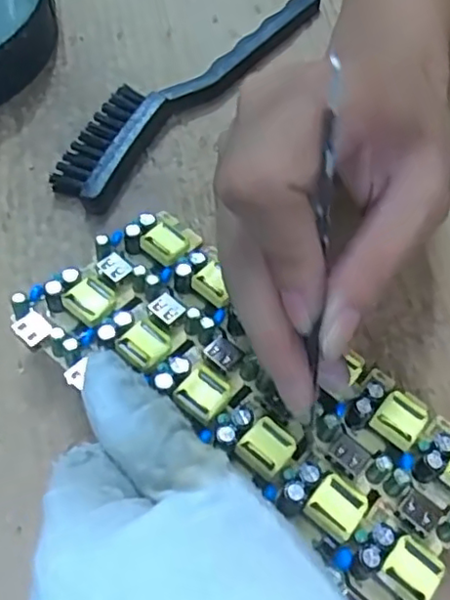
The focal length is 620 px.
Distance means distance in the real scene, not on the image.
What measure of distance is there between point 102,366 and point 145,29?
215 mm

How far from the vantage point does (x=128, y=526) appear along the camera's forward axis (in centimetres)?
16.7

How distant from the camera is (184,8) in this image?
0.343m

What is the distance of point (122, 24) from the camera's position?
13.39 inches

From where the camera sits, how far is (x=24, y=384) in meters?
0.257

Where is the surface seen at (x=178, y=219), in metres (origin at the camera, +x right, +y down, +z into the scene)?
(-0.022, -0.038, 0.288)

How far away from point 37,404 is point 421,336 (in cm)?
15.9

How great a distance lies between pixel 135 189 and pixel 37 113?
72 mm

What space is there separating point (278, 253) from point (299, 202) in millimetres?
18

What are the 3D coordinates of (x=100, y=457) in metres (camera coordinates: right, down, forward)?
(-0.039, 0.049, 0.197)

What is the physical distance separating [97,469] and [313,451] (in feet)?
0.260

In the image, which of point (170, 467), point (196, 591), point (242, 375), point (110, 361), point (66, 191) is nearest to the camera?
point (196, 591)

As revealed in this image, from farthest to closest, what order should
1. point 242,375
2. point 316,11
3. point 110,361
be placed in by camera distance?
point 316,11, point 242,375, point 110,361

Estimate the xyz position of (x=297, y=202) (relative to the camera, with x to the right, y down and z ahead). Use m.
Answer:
(0.019, -0.026, 0.164)

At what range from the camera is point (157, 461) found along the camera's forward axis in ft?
0.607

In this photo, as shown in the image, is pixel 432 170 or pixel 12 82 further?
pixel 12 82

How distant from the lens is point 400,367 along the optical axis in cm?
25.1

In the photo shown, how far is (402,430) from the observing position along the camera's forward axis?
225mm

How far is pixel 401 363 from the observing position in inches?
9.92

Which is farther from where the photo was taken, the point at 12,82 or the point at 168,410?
the point at 12,82

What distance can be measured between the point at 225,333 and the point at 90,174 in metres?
0.099

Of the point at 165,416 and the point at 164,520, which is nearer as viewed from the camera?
the point at 164,520

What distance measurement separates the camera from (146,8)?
34.4cm
